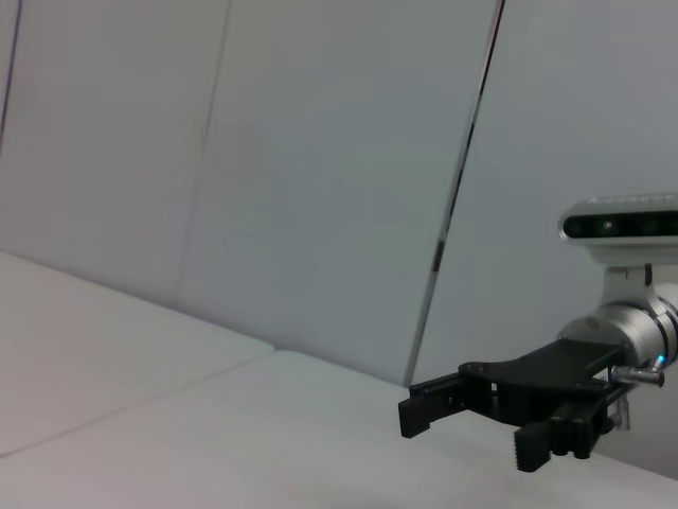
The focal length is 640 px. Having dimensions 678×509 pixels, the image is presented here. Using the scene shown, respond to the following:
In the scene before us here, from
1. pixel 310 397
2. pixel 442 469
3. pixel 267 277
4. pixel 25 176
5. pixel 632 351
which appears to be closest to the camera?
pixel 632 351

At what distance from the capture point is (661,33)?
29.24 inches

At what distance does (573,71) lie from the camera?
0.78m

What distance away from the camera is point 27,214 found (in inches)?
42.65

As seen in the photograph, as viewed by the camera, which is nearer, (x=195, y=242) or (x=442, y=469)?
(x=442, y=469)

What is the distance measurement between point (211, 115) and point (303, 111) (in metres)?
0.15

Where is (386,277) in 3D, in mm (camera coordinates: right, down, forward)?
(74, 25, 873)

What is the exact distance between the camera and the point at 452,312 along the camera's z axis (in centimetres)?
84.4

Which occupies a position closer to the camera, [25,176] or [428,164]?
[428,164]

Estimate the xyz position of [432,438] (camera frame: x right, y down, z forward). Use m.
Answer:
(0.109, 0.194, 0.701)

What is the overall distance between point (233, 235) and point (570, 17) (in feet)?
1.73

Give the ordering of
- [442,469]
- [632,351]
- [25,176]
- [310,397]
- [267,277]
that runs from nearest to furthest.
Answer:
[632,351] < [442,469] < [310,397] < [267,277] < [25,176]

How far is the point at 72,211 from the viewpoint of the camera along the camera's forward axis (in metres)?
1.05

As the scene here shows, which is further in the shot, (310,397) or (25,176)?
(25,176)

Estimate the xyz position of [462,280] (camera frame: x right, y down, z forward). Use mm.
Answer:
(170, 28, 838)

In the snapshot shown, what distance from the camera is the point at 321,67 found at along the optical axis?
889 millimetres

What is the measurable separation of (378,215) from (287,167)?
15.2 cm

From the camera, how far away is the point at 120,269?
1025mm

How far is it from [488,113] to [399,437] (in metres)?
0.41

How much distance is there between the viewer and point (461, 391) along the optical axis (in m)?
0.41

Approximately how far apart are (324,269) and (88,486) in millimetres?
484

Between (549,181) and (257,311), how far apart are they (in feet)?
1.43

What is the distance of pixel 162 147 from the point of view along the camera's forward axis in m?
0.99
